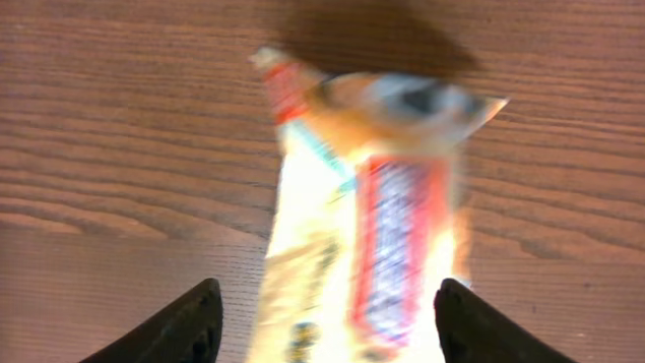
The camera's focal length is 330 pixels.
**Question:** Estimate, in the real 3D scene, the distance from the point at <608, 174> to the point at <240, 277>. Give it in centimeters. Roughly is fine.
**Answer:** 25 cm

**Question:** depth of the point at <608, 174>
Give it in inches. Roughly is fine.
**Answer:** 8 in

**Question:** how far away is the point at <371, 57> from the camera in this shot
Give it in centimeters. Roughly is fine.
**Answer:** 21 cm

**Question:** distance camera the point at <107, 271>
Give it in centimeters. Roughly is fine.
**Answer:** 23 cm

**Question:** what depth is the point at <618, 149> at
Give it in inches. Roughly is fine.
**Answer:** 8 in

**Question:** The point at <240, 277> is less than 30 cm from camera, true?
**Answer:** Yep

